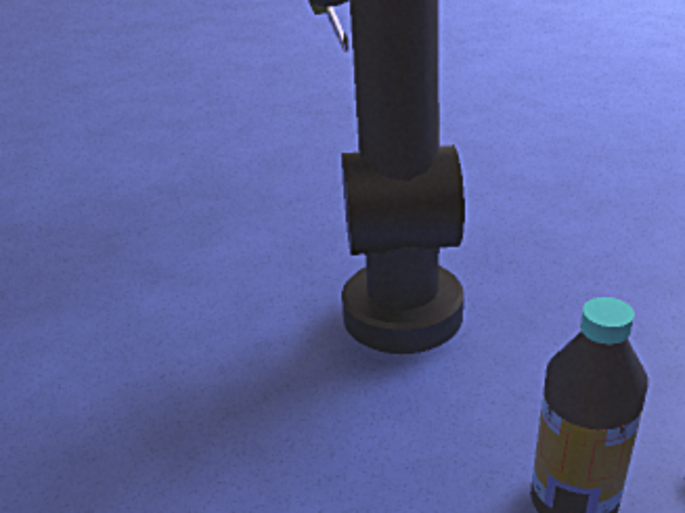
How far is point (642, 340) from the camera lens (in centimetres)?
70.4

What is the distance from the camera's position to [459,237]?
663 mm

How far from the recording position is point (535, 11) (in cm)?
154.0

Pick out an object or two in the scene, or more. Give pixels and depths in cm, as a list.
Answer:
- bottle (589, 419): 47.5 cm

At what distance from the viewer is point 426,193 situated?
64.4 cm

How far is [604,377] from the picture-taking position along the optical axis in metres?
0.468

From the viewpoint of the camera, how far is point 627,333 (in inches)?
18.24

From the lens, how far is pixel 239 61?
138.2cm
